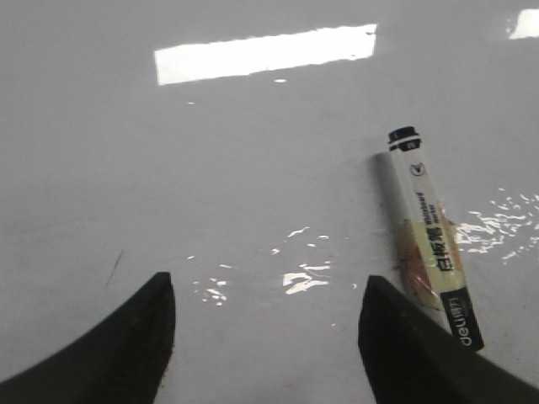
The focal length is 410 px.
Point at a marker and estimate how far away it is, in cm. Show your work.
Location: (433, 271)
Edges: (405, 248), (452, 235)
Span in the image = √((452 − 405)² + (248 − 235)²) = 49 px
True span ≈ 2.2 cm
Distance = focal length × true span ÷ span in the image = 410 × 2.2 ÷ 49 = 18.4 cm
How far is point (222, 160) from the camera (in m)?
0.19
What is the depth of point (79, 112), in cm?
18.2
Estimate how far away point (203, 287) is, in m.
0.18
